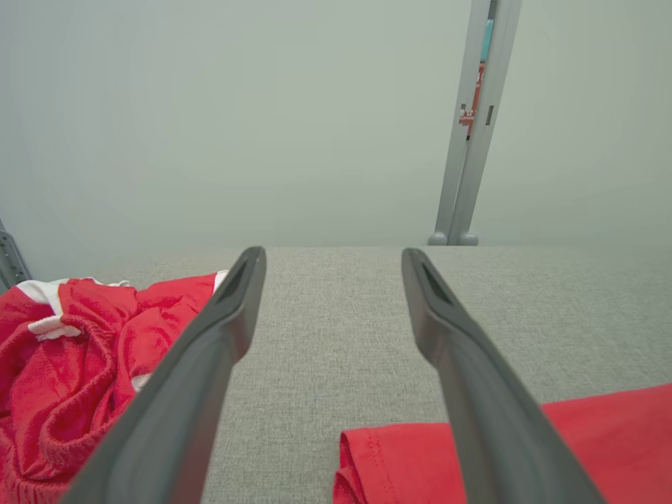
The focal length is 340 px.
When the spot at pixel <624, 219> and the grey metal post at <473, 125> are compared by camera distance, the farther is the spot at pixel <624, 219>.
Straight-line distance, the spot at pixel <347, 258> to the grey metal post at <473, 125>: 0.420 m.
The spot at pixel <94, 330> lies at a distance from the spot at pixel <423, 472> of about 0.227 m.
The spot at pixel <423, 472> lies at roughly 0.191 m from the camera.
